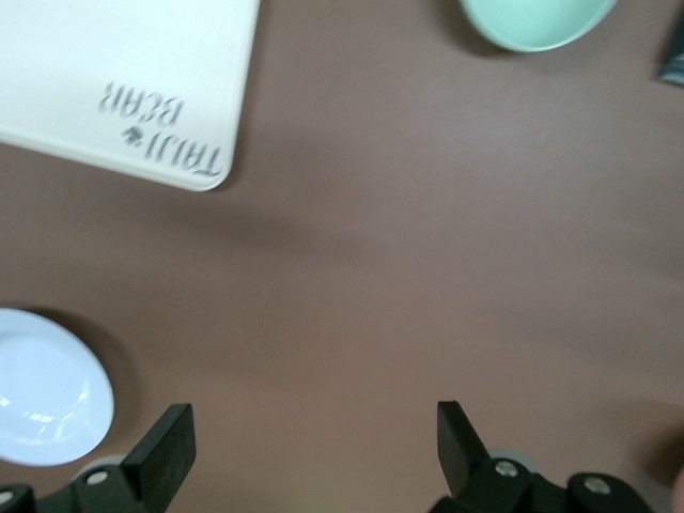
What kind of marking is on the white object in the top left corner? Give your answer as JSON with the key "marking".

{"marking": "grey printed lettering with a small emblem"}

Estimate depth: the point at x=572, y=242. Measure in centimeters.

44.7

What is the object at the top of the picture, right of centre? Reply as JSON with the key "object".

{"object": "mint green bowl"}

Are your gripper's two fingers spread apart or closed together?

Spread apart

